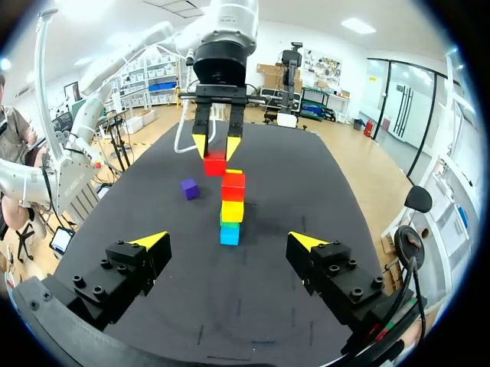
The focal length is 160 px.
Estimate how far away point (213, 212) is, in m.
0.321
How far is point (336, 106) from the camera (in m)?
3.439
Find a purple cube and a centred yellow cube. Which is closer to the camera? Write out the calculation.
Purple cube: pixel (189, 186), depth ≈ 33.6 cm
Centred yellow cube: pixel (232, 209), depth ≈ 22.6 cm
Depths: 22.6 < 33.6
Closer to the camera: centred yellow cube
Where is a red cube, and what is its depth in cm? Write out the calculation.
Pixel: (215, 160)
Edge pixels: (215, 151), (215, 175)
Size in the image = 175 − 151 = 24 px
Actual size ≈ 3.6 cm
Depth = focal length × actual size / size in the image = 160 × 3.6 / 24 = 24.0 cm
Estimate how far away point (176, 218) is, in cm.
30.3
